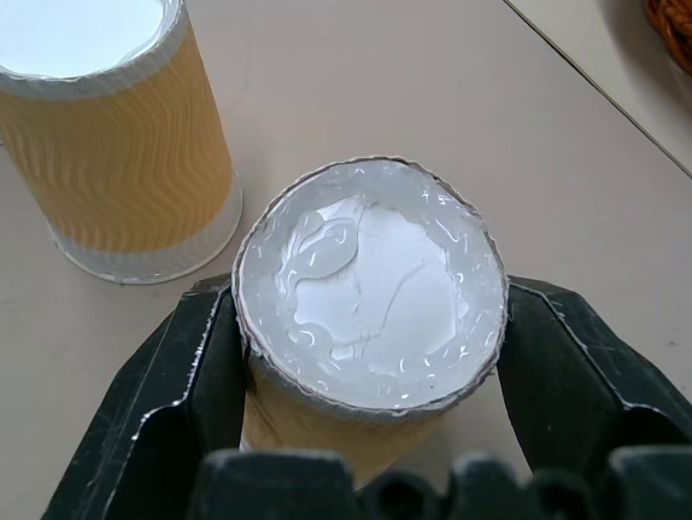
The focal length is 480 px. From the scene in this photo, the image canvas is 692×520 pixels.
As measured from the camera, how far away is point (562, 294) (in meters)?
0.080

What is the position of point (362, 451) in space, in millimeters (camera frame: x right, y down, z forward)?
(3, 37, 91)

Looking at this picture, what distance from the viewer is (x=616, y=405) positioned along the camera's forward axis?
61mm

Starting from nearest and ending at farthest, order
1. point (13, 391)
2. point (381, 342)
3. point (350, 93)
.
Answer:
point (381, 342)
point (13, 391)
point (350, 93)

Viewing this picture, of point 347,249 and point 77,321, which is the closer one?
point 347,249

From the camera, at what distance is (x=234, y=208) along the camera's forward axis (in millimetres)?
177

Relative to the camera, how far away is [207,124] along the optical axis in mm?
144

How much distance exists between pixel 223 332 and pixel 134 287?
0.100 metres

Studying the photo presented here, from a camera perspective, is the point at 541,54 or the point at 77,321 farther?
the point at 541,54

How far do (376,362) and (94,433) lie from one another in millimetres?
44

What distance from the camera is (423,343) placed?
8.4 cm

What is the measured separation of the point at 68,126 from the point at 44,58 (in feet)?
0.050

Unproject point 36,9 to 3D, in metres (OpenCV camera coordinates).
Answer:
(-0.075, -0.061, 0.113)

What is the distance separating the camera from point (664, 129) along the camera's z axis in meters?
0.246

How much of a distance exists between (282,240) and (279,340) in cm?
2.0

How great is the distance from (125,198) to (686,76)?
28.6 cm

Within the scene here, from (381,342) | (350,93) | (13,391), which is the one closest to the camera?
(381,342)

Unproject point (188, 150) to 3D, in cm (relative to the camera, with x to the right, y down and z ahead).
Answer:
(-4.6, -3.2, 13.7)

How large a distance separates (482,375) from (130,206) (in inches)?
4.25

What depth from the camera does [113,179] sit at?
4.96 inches

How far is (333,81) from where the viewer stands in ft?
0.751

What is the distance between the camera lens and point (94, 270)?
159mm
